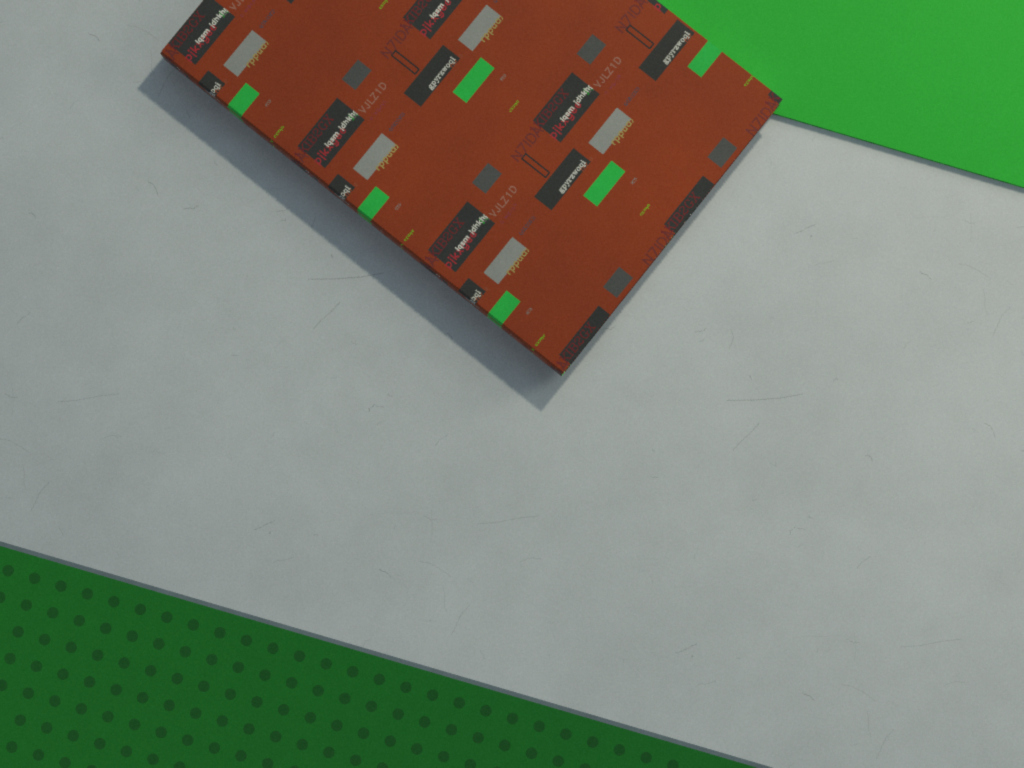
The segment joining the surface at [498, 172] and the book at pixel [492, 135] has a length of 16 mm.
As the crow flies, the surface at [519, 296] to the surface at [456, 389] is 49 mm.
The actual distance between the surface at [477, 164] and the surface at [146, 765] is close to 740 mm.
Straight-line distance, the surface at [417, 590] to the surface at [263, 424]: 96 mm.
